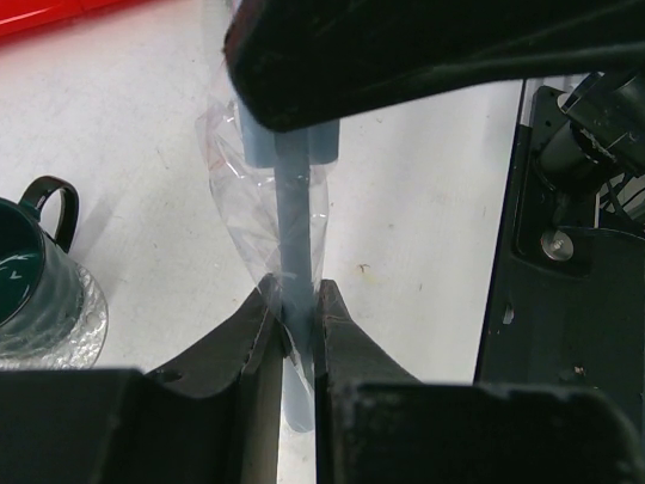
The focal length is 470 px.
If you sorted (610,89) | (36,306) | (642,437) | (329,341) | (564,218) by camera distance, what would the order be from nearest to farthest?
(329,341) < (36,306) < (610,89) < (642,437) < (564,218)

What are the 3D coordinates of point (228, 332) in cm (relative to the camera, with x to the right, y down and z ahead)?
(-1.9, 1.9, 9.7)

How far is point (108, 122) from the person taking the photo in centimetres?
40.3

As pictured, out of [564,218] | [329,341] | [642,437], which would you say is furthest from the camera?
[564,218]

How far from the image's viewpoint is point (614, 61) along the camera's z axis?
51mm

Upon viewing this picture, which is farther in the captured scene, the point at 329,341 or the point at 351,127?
the point at 351,127

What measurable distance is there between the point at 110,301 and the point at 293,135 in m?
0.317

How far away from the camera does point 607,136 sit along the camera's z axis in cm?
34.0

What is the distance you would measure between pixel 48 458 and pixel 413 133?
0.442 meters

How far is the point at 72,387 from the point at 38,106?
0.450 meters

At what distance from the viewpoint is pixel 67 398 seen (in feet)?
0.108

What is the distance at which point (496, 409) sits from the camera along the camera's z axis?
0.108 ft

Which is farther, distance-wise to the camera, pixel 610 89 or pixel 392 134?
pixel 392 134

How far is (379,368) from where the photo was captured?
0.079 metres

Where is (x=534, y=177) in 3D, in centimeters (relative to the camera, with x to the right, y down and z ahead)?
(19.5, -5.9, 43.1)

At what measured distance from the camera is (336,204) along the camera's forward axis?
402mm

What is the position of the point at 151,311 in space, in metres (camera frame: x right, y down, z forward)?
(-0.127, 0.051, 0.348)

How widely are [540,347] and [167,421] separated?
393 mm

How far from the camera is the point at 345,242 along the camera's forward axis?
391 mm

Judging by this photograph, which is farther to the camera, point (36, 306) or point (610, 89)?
point (610, 89)

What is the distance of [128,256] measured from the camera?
0.361 meters

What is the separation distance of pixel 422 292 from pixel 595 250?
6.62 inches

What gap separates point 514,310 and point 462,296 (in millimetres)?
44
